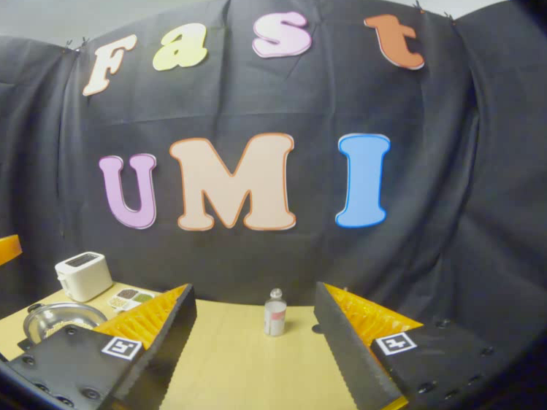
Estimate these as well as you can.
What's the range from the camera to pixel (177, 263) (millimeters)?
761 mm
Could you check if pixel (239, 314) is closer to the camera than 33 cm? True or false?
false
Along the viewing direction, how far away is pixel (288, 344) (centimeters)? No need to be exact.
58 cm
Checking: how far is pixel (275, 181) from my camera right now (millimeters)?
676 mm
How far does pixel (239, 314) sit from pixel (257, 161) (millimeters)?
589 mm
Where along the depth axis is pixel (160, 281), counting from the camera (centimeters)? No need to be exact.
78 cm
